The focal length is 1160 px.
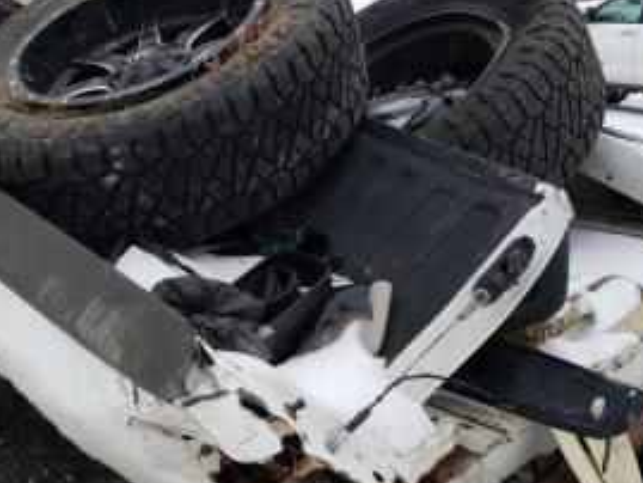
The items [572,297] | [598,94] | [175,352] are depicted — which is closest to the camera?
[175,352]

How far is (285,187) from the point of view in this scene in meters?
2.86

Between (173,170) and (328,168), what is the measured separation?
1.53 ft

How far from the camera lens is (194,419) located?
6.29 feet

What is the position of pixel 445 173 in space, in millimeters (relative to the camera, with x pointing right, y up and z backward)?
(287, 156, -2763)

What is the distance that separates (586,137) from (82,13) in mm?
1522

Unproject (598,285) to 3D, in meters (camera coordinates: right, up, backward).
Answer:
(0.68, -0.11, -2.93)

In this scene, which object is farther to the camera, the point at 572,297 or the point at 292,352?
the point at 572,297

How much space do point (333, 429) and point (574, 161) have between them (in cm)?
153

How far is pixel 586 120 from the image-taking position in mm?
3249

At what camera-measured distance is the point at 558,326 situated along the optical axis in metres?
2.66

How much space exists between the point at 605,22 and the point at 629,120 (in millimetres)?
1996

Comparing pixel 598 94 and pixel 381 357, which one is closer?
pixel 381 357

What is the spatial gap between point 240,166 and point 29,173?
0.51m

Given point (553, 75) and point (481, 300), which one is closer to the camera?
point (481, 300)

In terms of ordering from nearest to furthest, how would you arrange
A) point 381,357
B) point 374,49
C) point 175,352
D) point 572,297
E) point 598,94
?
point 175,352, point 381,357, point 572,297, point 598,94, point 374,49

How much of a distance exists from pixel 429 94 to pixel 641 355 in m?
1.39

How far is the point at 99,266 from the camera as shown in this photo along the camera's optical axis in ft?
7.44

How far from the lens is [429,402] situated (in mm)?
2477

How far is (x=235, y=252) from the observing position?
289cm

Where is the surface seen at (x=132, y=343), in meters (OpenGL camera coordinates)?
(-0.33, -0.18, -2.00)

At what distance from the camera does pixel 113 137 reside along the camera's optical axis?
2703mm

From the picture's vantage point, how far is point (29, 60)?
11.0 ft
